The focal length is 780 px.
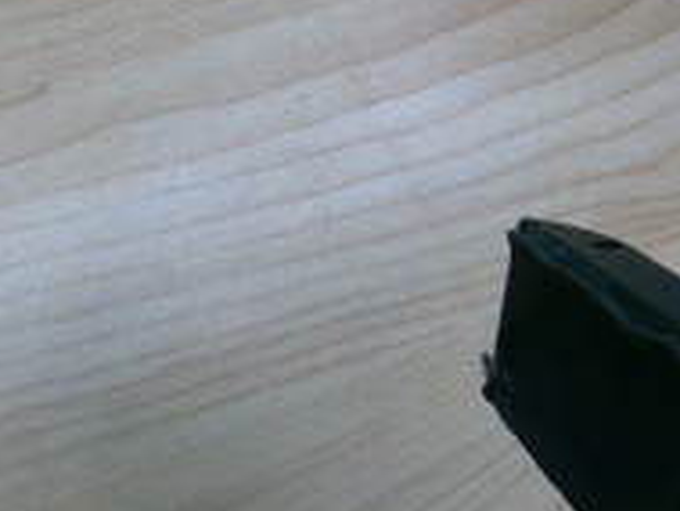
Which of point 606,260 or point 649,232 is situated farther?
point 649,232

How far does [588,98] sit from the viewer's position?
203 mm

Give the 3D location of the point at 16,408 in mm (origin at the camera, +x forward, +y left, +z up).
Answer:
(141, 62, -29)

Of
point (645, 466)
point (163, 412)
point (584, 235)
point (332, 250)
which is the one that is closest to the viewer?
point (645, 466)

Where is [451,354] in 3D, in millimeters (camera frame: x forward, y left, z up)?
(165, -22, -20)

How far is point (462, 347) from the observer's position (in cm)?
16.6

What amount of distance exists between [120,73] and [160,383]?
0.248 ft

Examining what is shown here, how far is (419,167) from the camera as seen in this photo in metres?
0.184

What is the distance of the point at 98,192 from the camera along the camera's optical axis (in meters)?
0.164

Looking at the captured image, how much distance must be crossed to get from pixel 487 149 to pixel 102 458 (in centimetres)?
11.1

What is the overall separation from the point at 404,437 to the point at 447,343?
0.073 feet

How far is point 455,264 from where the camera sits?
6.89 inches

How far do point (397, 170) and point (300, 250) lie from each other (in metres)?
0.031

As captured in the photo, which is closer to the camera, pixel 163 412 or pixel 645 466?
pixel 645 466

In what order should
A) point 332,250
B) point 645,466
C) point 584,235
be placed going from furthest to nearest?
point 332,250
point 584,235
point 645,466

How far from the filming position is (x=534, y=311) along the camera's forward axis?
0.103 meters

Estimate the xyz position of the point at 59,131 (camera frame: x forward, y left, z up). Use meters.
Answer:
(0.169, 0.063, 0.028)

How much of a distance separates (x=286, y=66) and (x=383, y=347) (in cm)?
7.2

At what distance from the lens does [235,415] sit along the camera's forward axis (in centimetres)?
15.0

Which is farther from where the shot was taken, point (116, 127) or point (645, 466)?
point (116, 127)

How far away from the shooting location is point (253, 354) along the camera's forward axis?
0.156 metres

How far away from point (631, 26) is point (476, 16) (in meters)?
0.039

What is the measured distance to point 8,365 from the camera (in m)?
0.144
